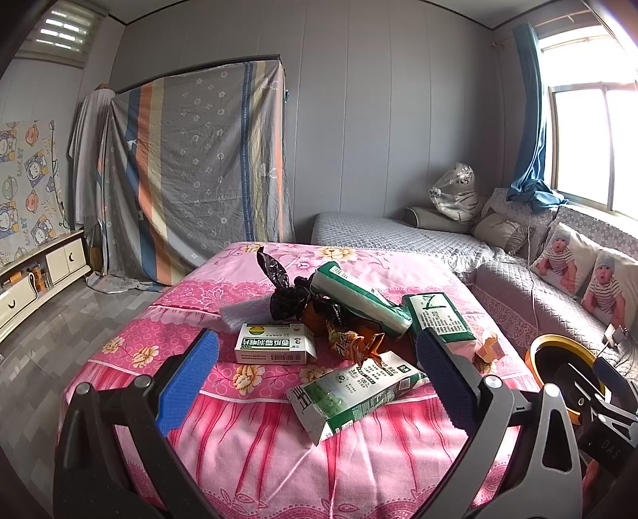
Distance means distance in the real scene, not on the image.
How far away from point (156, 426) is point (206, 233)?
169.7cm

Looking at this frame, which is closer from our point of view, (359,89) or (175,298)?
(175,298)

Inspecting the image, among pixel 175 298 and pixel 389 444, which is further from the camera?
pixel 175 298

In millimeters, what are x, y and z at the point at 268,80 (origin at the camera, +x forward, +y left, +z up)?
(1244, 324, 1148)

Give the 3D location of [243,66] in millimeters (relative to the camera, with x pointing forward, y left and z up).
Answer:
(1190, 496, 1273)

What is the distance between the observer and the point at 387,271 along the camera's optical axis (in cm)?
63.0

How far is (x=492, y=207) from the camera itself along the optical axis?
1721 millimetres

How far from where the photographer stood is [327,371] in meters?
0.302

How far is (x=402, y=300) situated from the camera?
41.6cm

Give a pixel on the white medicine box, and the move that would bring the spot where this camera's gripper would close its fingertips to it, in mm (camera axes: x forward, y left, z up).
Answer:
(275,348), offset (175, 57, -83)

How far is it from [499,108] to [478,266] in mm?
2014

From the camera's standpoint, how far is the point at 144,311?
1.279 feet

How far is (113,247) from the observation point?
5.059 feet

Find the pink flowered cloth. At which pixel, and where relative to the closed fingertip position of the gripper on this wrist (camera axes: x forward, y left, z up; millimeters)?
(247, 431), offset (73, 74, -146)

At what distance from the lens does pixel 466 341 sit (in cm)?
27.1

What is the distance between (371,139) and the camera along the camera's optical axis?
6.167ft

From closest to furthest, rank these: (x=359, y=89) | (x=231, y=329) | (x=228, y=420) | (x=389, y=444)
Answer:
1. (x=389, y=444)
2. (x=228, y=420)
3. (x=231, y=329)
4. (x=359, y=89)

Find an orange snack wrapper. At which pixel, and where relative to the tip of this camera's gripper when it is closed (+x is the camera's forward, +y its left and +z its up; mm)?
[351, 343], offset (159, -40, -69)

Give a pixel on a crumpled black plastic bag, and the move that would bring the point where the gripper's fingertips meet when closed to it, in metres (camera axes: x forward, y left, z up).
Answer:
[285,297], offset (0.253, 0.052, -0.025)

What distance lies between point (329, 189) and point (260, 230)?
2.512 ft

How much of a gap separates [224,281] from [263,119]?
123.4cm
